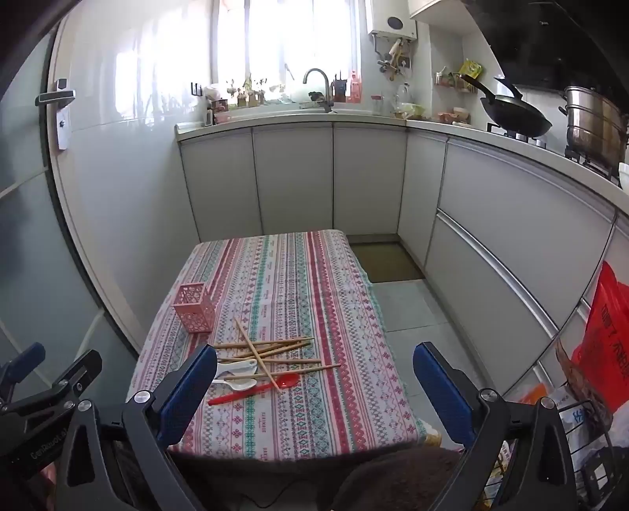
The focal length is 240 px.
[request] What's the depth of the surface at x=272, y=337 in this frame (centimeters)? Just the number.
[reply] 53.3
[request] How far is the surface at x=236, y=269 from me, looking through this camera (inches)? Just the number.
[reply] 29.7
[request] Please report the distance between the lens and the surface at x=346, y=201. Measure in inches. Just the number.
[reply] 51.0
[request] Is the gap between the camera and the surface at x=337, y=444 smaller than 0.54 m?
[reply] Yes.
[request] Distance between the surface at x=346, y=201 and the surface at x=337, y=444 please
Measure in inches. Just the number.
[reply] 46.9
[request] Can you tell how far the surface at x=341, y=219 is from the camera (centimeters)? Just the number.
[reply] 135.8
